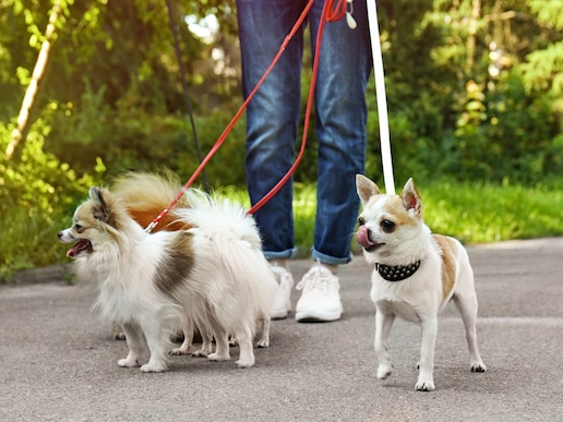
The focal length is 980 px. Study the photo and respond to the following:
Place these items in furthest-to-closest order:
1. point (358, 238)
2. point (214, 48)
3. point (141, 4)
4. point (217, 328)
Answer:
point (214, 48)
point (141, 4)
point (217, 328)
point (358, 238)

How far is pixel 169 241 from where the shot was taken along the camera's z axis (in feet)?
12.4

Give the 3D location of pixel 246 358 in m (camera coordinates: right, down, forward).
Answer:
(-0.14, 0.57, 3.79)

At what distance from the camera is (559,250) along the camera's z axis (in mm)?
8566

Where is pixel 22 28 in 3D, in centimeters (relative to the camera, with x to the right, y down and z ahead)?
(-326, -229, 1229)

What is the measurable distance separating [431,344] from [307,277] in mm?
1515

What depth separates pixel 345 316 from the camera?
4.99 meters

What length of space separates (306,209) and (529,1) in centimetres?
1383

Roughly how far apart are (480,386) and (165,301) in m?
1.19

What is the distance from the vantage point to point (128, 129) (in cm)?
1207

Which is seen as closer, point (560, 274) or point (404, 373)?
point (404, 373)

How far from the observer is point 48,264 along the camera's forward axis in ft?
23.7

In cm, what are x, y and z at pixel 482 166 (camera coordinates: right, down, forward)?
(322, -71, 1575)

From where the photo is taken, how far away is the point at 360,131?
4688 millimetres

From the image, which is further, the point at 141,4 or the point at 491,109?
the point at 491,109

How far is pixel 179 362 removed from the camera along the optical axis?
396 cm

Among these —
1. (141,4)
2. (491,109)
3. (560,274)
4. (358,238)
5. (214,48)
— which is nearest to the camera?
(358,238)

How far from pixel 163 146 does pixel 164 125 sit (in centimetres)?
50

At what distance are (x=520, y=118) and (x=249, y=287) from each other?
43.4 feet

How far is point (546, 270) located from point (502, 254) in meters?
1.23

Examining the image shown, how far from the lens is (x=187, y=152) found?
40.8ft

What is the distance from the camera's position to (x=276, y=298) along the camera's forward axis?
405 centimetres

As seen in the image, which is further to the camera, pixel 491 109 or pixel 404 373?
pixel 491 109
